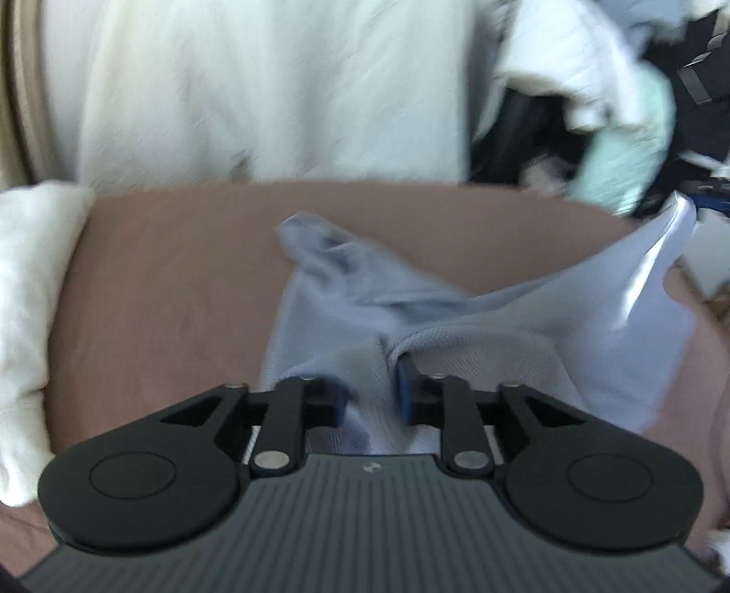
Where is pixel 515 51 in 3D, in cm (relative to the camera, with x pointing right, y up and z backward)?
(35.5, 58.2, -63.2)

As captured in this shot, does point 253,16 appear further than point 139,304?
Yes

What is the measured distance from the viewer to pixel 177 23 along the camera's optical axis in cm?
39.8

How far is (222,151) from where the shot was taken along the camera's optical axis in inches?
23.04

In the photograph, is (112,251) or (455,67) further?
(455,67)

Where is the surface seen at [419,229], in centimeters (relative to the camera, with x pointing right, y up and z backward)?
(7.4, 9.2, -50.4)

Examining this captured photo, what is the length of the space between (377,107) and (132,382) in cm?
62.4

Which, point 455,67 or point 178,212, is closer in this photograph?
point 178,212

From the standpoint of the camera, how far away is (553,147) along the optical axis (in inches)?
33.98

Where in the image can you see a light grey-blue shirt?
[365, 310]

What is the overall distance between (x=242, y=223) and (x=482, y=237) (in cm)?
36.1

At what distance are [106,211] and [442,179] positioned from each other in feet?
2.22

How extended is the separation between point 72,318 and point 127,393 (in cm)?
13.1

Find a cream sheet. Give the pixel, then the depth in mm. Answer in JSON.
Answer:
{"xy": [256, 92], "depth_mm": 508}

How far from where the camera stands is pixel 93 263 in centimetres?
33.9

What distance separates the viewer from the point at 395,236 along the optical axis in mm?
480

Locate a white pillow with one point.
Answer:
(27, 319)

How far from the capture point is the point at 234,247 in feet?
1.34

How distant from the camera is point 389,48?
55.2 centimetres

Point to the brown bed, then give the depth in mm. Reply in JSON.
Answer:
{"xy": [173, 282], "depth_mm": 351}

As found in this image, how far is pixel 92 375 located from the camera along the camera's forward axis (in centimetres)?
24.9
